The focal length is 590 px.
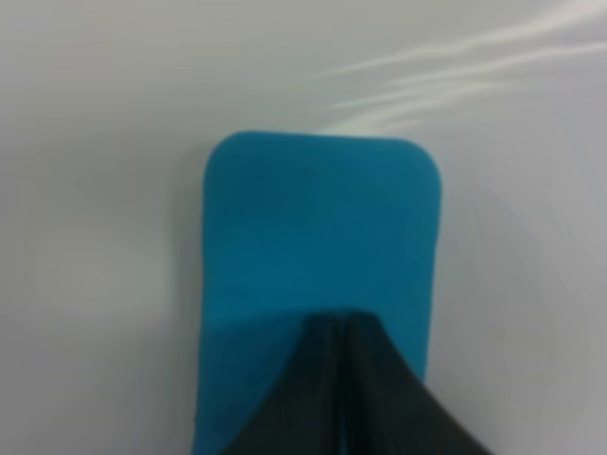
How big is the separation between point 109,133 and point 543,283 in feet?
0.310

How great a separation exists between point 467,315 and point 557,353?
20 millimetres

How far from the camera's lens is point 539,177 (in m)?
0.123

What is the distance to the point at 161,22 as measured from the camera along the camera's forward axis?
0.122 meters

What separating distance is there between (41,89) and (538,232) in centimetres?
10.7

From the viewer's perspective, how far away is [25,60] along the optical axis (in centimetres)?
12.3

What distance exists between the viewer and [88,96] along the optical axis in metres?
0.122

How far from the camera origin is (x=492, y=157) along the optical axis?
12.3 centimetres

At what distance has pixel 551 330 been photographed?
12.4 cm

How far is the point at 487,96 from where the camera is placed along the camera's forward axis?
0.123m

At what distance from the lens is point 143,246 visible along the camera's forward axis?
0.123 meters

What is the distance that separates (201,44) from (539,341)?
93mm

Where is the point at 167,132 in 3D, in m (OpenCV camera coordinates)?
(-0.028, -0.019, 0.122)

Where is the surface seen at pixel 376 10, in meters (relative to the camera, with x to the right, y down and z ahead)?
(0.015, -0.044, 0.121)

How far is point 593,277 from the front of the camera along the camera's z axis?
124 mm

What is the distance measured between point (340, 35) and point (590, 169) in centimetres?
5.8

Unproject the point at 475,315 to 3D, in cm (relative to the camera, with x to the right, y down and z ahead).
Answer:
(3.6, 1.8, 12.4)

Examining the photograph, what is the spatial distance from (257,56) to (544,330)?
3.22 inches
